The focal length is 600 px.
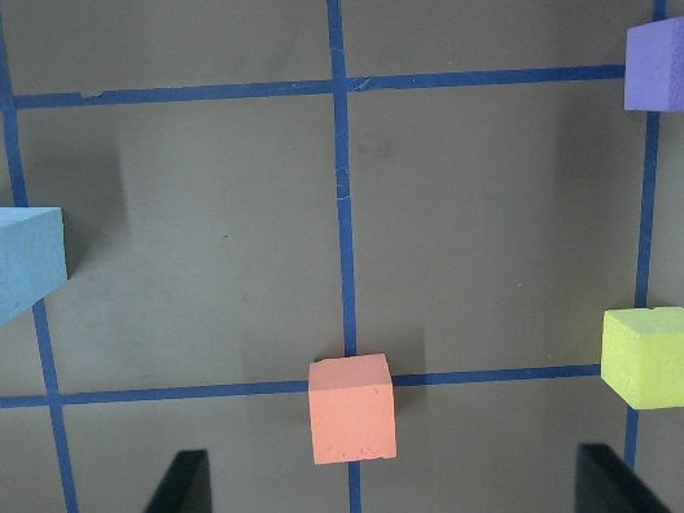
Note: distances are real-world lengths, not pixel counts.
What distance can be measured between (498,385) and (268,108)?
29.0 cm

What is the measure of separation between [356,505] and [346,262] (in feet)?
0.716

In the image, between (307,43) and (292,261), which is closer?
(307,43)

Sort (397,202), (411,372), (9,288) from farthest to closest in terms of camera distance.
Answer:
(411,372) → (397,202) → (9,288)

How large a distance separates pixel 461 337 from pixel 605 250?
0.434 ft

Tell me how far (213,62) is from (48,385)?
0.292 m

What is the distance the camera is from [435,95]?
0.444m

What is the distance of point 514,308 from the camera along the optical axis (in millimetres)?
486

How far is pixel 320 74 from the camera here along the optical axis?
1.442ft

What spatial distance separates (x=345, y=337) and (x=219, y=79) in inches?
8.72

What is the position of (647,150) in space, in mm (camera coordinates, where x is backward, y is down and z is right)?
(-457, -81, 233)

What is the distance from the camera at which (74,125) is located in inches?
17.54

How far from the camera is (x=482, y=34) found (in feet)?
1.425

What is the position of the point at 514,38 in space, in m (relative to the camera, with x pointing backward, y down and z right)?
(-0.435, -0.159, 0.126)

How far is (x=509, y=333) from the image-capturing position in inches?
19.32

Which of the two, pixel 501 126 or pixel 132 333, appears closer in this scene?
pixel 501 126

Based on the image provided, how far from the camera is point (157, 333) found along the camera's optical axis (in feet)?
1.595

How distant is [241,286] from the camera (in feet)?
1.567

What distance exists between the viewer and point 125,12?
42.7cm

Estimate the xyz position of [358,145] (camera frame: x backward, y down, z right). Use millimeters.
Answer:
(-452, -84, 12)

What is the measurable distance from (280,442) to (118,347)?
6.08 inches

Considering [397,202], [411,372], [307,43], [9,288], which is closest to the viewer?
[9,288]

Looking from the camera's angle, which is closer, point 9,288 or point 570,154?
point 9,288
